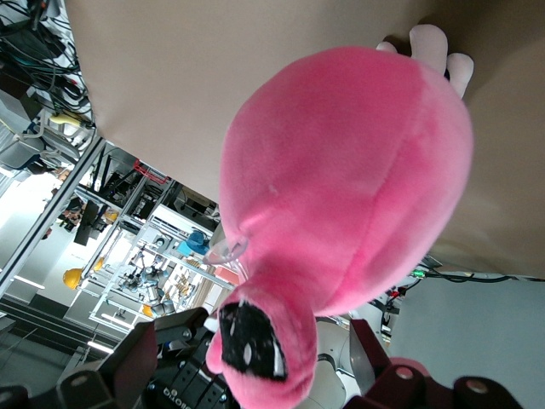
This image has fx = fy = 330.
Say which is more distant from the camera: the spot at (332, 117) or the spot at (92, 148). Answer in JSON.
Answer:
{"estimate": "spot at (92, 148)"}
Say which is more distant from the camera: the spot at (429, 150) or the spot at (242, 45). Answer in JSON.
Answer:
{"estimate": "spot at (242, 45)"}
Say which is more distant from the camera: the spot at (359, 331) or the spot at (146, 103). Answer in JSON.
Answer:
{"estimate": "spot at (146, 103)"}
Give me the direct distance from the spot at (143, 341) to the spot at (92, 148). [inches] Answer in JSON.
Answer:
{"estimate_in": 57.9}
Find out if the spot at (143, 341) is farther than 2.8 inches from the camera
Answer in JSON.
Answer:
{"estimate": true}
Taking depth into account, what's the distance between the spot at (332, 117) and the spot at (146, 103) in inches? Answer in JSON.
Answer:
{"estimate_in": 32.7}
